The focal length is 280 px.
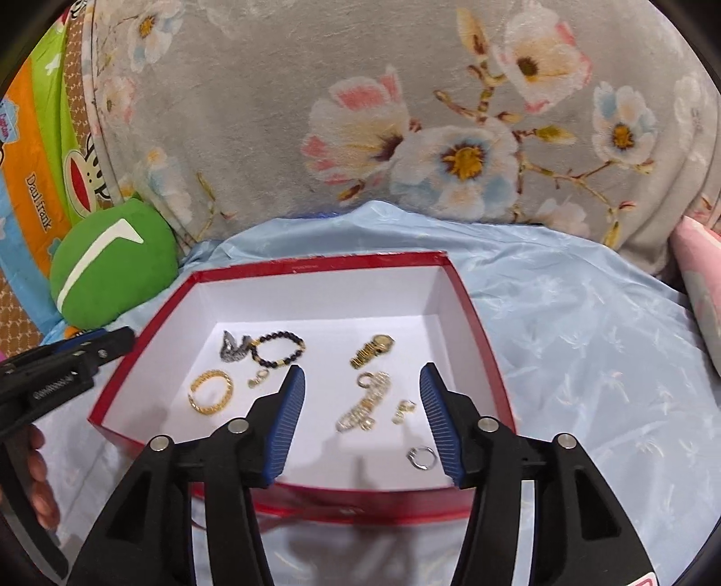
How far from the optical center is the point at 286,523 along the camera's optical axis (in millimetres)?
160

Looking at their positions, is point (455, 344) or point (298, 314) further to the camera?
point (298, 314)

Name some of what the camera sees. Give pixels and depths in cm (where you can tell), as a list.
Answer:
- blue cloth [586,338]: 27.7 cm
- black bead bracelet [277,348]
- gold watch [373,350]: 29.7 cm
- pale chain [365,404]
- green round cushion [113,271]
- gold twisted bangle [211,391]

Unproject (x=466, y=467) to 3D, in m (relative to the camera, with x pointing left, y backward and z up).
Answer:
(-0.028, -0.062, -0.044)

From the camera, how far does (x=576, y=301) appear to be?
1.006ft

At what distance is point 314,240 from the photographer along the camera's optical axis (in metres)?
0.44

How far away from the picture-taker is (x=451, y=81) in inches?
11.13

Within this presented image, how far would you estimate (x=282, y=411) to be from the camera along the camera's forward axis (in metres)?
0.09

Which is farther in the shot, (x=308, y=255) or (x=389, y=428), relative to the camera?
(x=308, y=255)

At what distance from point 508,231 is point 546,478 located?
0.45 metres

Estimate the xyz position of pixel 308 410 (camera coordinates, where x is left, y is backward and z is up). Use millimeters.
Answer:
(53, -254, -104)

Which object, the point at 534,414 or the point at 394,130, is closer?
the point at 534,414

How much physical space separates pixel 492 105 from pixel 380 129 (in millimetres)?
174

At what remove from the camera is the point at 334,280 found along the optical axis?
1.059ft

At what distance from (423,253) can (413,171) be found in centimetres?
19.0

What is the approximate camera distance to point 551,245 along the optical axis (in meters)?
0.40

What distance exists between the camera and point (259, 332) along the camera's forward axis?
0.35 meters

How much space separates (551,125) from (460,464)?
46.8 cm
